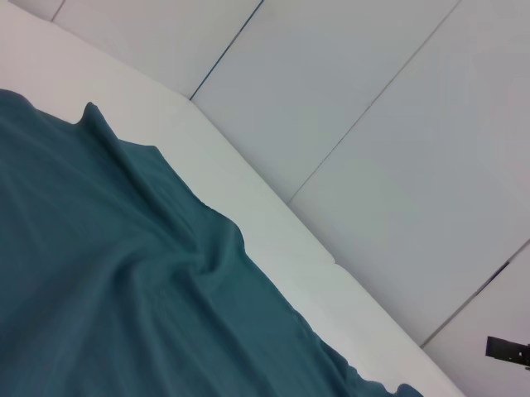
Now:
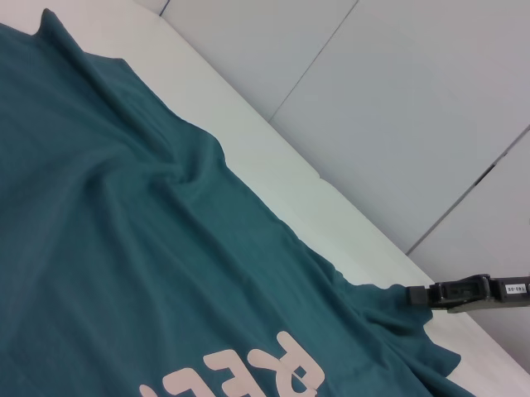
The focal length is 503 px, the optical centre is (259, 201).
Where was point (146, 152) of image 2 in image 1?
[171, 241]
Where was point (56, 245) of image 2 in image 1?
[84, 341]
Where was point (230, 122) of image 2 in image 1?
[250, 206]
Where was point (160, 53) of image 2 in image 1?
[188, 137]
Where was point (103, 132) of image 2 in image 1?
[133, 221]
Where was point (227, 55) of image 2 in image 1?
[250, 139]
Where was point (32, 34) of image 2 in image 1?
[74, 123]
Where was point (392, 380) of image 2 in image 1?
out of view
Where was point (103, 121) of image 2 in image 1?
[133, 210]
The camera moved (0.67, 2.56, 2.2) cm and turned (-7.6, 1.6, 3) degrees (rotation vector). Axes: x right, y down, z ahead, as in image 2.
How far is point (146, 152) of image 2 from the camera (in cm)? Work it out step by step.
Same point in image 1: (171, 241)
Lens distortion: small
With the camera's turn undone = (171, 241) rotated by (7.6, -1.6, -3) degrees = (157, 179)
Shift in y = 179 − 152 = 27 px
Pixels from centre = 179 − 201 = -22 px
Depth = (focal length × move down − pixels from centre × move ahead) ÷ shift = (503 × 2.56 − (-22) × 2.2) ÷ 27 = (1287.68 − (-48.4)) ÷ 27 = 1336.08 ÷ 27 = 49.5 cm
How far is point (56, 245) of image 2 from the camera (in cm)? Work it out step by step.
Same point in image 1: (84, 341)
Lens distortion: small
With the camera's turn undone = (84, 341) rotated by (7.6, -1.6, -3) degrees = (79, 281)
Shift in y = 281 − 245 = 36 px
Pixels from centre = 281 − 201 = 80 px
Depth = (focal length × move down − pixels from centre × move ahead) ÷ shift = (503 × 2.56 − 80 × 2.2) ÷ 36 = (1287.68 − 176) ÷ 36 = 1111.68 ÷ 36 = 30.9 cm
